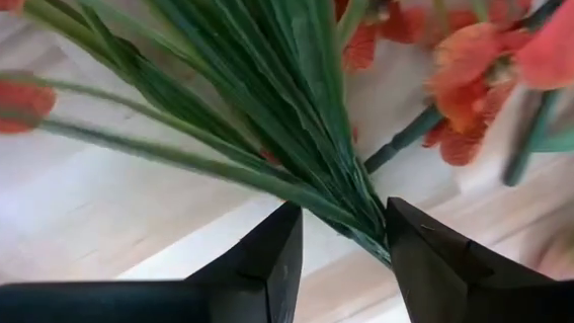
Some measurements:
Distance, please: fingertips to the green stem @ 535,135. Give it in metres. A rough figure will do. 0.08m
What's the tool-frame vertical offset between the gripper's line and the orange sprig @ 10,0 (metres)? A rough figure will do. 0.06m up
For the orange sprig @ 10,0, what's the left/right correction for the gripper (metres)? A rough figure will do. 0.09m left
